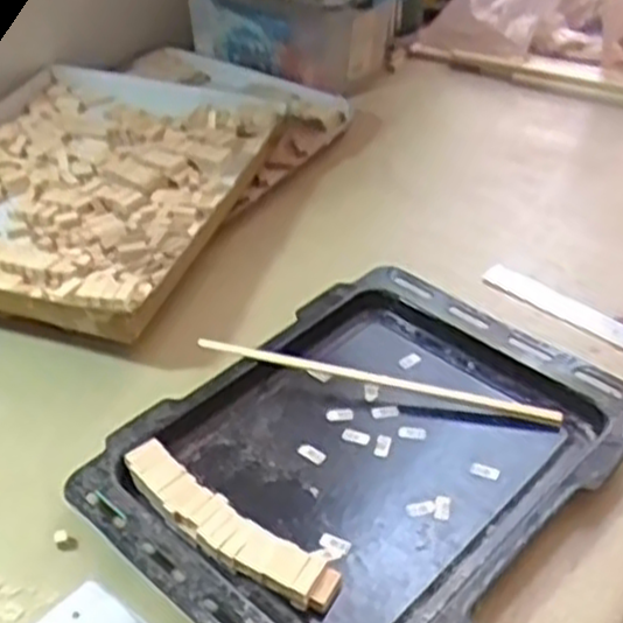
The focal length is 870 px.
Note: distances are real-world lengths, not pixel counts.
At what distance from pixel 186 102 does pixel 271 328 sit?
35.6cm

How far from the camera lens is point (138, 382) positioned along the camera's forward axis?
0.70 m

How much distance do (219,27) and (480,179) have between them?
402mm

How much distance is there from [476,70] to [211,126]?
38.8 centimetres

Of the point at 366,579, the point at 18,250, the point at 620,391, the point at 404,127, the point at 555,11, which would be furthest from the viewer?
the point at 555,11

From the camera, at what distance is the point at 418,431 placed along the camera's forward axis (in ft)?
2.18

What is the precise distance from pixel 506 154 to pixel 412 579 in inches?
22.20

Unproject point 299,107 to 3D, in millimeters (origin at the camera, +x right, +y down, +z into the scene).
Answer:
(-14, -238, 1019)

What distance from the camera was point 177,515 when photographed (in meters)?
0.58

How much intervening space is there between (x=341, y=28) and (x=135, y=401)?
0.57 metres

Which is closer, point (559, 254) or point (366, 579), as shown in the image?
point (366, 579)

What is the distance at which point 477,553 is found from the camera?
1.906 ft

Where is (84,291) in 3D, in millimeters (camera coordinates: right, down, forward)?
(-187, -17, 715)

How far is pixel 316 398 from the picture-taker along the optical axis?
2.293 ft

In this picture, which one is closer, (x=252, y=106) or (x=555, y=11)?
(x=252, y=106)

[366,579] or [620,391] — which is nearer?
[366,579]

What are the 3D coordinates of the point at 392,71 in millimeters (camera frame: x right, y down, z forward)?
(107, -316, 1150)

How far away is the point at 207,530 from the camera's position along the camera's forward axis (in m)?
0.57

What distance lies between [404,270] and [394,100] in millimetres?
367

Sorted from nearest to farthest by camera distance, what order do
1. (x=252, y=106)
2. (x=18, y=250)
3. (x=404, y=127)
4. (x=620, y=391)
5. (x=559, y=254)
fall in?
(x=620, y=391)
(x=18, y=250)
(x=559, y=254)
(x=252, y=106)
(x=404, y=127)

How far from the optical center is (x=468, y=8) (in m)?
1.19

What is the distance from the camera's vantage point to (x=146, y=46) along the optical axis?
3.687ft

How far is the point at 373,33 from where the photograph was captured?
1081 millimetres
